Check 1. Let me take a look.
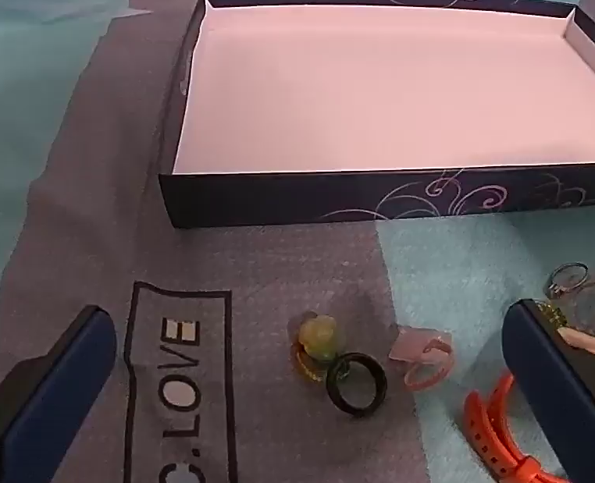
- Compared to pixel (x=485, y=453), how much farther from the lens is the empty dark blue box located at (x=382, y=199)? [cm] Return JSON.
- {"estimate_cm": 5.7}
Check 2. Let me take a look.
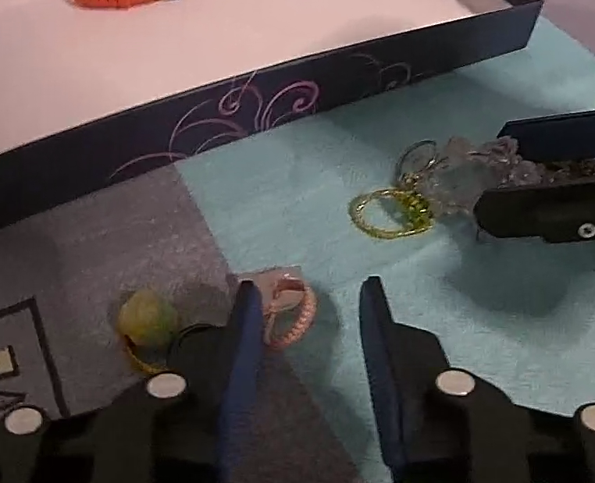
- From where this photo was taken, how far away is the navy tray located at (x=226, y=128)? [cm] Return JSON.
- {"estimate_cm": 17.1}
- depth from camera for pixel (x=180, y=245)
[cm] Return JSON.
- {"estimate_cm": 15.3}
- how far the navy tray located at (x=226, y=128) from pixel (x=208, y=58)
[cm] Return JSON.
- {"estimate_cm": 5.7}
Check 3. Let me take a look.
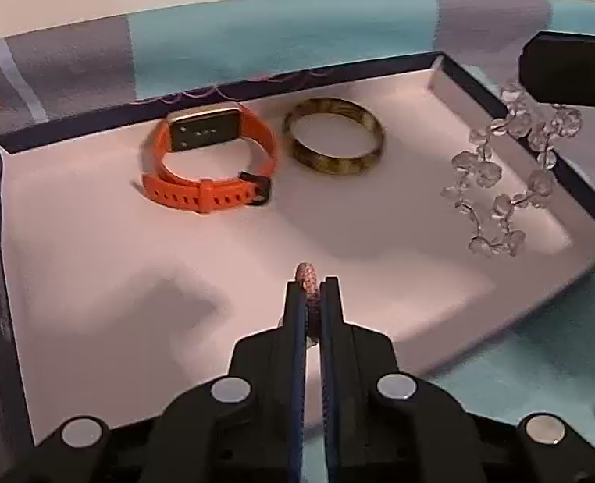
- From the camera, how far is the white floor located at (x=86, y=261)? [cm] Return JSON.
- {"estimate_cm": 20.8}
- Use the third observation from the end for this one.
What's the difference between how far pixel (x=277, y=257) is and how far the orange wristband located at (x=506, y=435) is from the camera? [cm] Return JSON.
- {"estimate_cm": 5.8}
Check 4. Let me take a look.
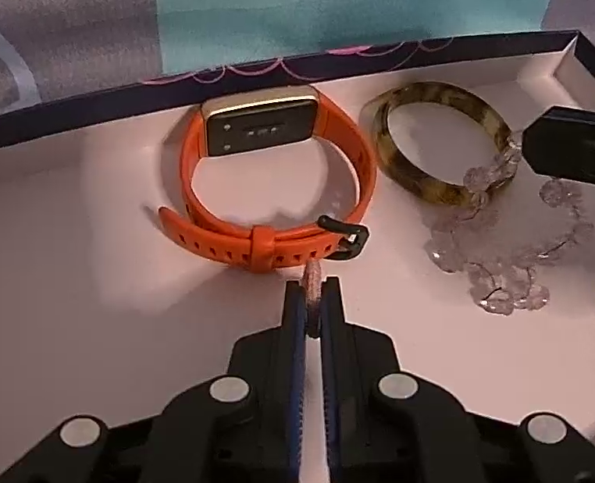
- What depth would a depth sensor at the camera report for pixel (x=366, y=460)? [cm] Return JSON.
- {"estimate_cm": 7.3}
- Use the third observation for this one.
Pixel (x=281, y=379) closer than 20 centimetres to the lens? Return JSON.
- {"estimate": true}
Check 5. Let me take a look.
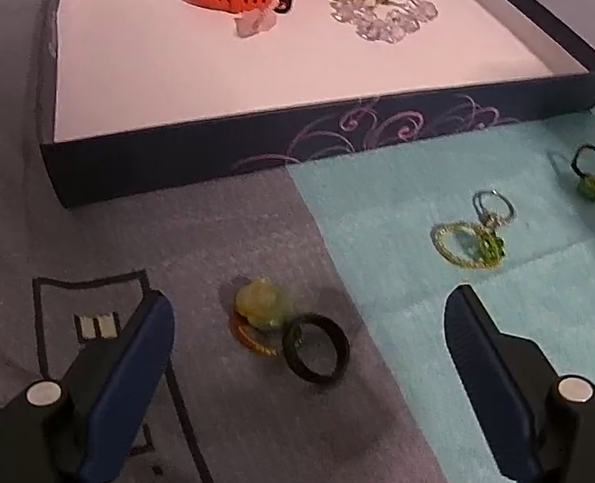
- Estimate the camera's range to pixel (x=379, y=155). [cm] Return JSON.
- {"estimate_cm": 20.0}
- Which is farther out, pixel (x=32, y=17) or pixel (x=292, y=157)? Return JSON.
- {"estimate": "pixel (x=32, y=17)"}
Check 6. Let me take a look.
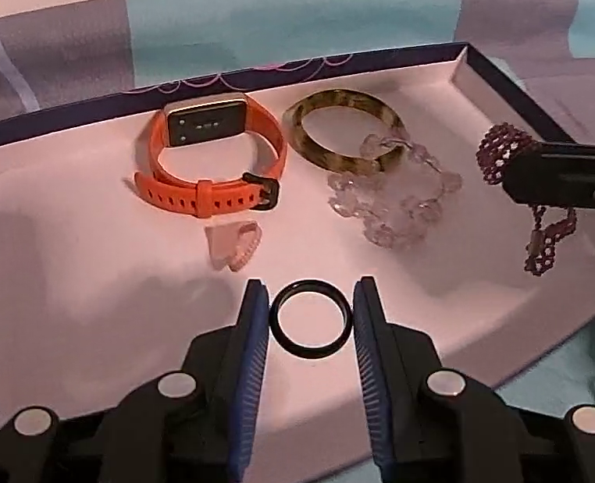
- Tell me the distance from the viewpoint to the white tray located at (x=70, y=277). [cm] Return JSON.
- {"estimate_cm": 18.3}
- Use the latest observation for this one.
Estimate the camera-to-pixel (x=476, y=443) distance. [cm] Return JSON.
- {"estimate_cm": 6.6}
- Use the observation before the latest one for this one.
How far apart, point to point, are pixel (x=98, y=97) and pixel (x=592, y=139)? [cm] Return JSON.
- {"estimate_cm": 26.2}
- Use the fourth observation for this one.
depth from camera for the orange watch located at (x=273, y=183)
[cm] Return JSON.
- {"estimate_cm": 16.9}
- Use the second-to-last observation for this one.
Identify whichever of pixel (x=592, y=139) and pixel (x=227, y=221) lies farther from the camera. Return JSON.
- {"estimate": "pixel (x=592, y=139)"}
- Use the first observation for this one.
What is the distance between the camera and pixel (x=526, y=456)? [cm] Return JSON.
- {"estimate_cm": 13.4}
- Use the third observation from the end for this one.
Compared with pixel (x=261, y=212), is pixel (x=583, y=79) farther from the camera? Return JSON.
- {"estimate": true}
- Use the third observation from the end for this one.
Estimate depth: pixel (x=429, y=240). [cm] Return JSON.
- {"estimate_cm": 16.5}
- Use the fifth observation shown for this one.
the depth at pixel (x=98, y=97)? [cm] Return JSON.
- {"estimate_cm": 19.8}
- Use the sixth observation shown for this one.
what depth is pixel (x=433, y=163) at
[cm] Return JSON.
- {"estimate_cm": 24.6}
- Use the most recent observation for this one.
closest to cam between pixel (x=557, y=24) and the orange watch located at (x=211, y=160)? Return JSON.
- {"estimate": "orange watch located at (x=211, y=160)"}
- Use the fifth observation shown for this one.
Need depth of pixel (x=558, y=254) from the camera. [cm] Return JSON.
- {"estimate_cm": 18.1}
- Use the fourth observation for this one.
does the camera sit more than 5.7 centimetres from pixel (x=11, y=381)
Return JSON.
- {"estimate": true}
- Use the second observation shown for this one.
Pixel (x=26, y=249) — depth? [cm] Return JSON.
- {"estimate_cm": 14.6}
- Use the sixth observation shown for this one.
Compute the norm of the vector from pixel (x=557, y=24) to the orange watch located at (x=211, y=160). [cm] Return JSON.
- {"estimate_cm": 38.4}
